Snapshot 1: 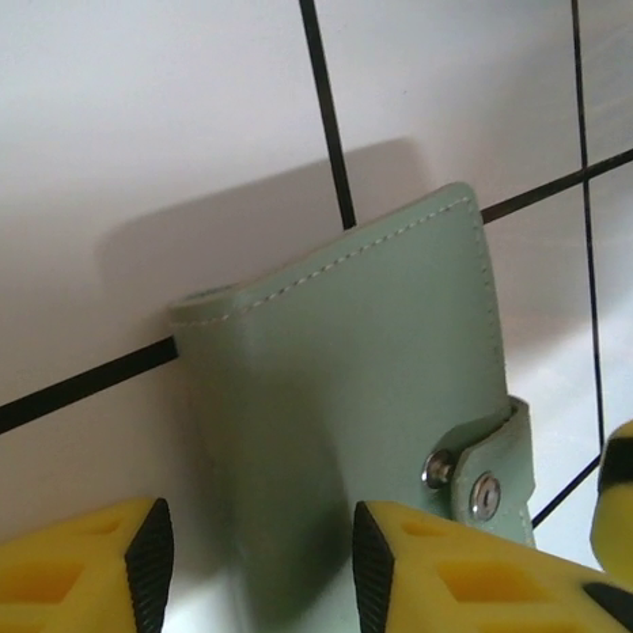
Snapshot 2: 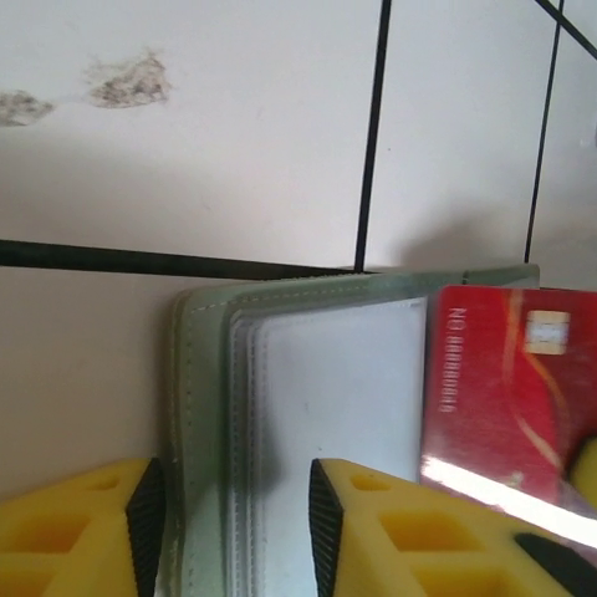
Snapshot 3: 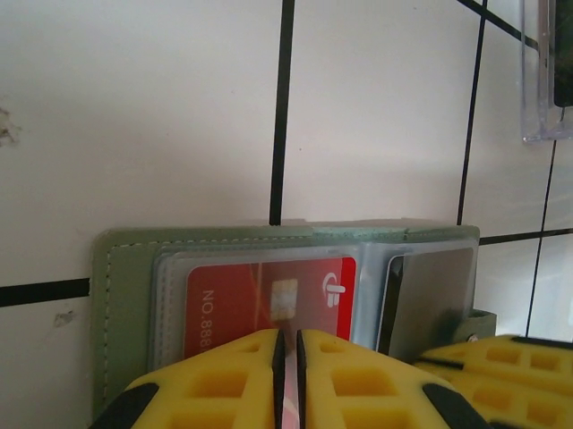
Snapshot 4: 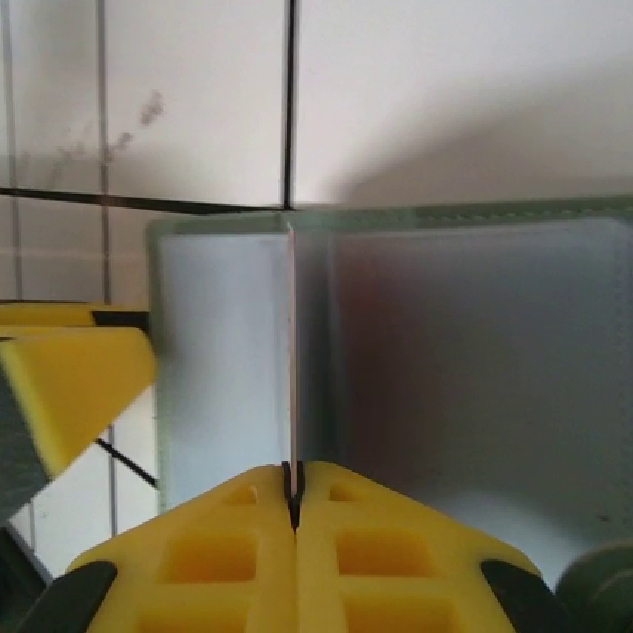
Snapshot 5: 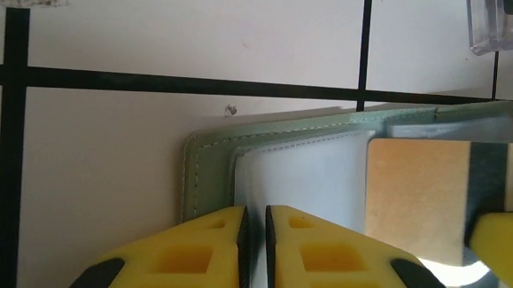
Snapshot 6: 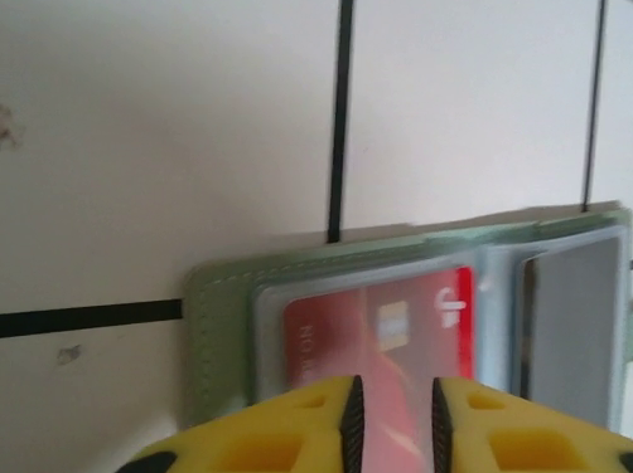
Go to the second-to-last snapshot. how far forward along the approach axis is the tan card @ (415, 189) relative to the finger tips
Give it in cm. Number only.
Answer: 2.2
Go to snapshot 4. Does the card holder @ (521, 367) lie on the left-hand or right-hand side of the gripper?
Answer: right
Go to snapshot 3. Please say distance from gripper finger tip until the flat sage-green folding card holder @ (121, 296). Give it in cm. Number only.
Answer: 4.4
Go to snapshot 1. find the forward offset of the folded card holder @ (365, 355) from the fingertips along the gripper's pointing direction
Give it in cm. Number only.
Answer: 1.2
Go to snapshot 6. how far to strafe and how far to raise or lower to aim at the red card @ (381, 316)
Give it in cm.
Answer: 0.4 to the left, then 0.2 up
